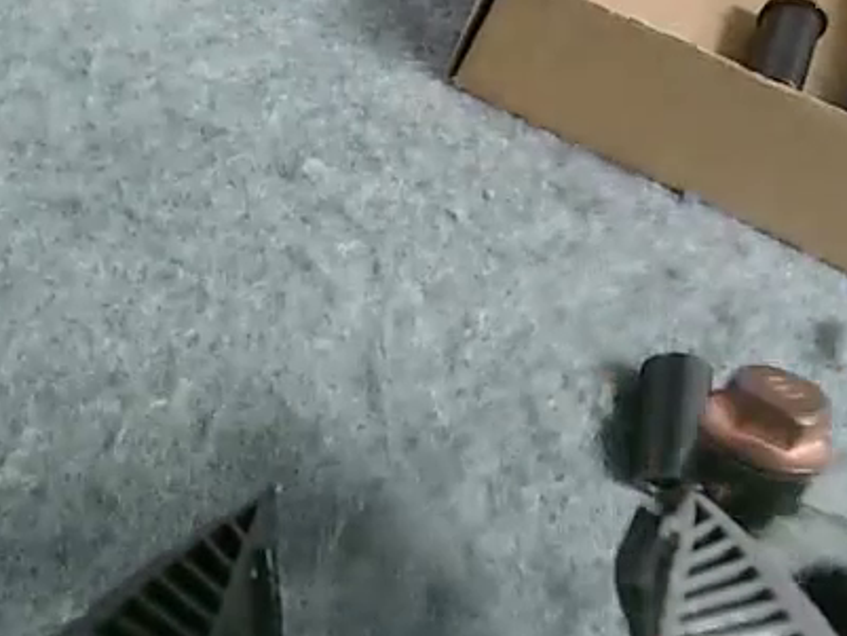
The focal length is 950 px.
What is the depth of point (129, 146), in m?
0.250
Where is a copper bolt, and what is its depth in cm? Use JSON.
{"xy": [774, 421], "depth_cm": 13.3}
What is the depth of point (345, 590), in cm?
21.7
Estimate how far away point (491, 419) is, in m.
0.242
